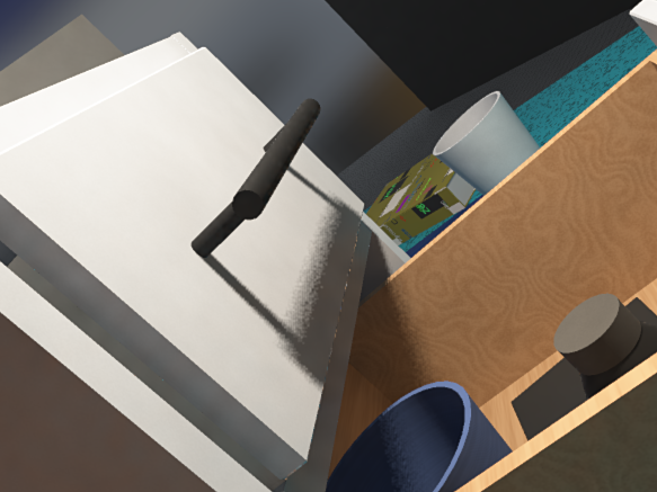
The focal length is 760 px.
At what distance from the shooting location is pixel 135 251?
9.77 inches

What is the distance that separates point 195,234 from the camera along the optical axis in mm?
285

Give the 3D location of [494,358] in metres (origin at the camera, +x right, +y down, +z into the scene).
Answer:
(0.106, 0.072, 0.487)

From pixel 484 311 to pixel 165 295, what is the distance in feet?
0.906

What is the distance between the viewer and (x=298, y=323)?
0.298 meters

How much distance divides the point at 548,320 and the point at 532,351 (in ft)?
0.079

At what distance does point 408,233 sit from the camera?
0.989 metres

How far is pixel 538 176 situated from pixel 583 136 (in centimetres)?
3.3

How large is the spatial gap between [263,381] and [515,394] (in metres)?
0.271

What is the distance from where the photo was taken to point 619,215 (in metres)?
0.442

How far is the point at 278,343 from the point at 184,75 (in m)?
0.173

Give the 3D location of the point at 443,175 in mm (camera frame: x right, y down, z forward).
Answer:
(143, -88, 951)

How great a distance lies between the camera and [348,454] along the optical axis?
354 millimetres

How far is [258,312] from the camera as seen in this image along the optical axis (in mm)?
281

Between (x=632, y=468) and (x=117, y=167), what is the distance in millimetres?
199

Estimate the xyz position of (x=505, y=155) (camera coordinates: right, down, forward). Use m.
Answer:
(0.157, -0.080, 0.680)

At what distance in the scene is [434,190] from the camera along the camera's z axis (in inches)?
36.56

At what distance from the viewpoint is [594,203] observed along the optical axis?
44.1cm
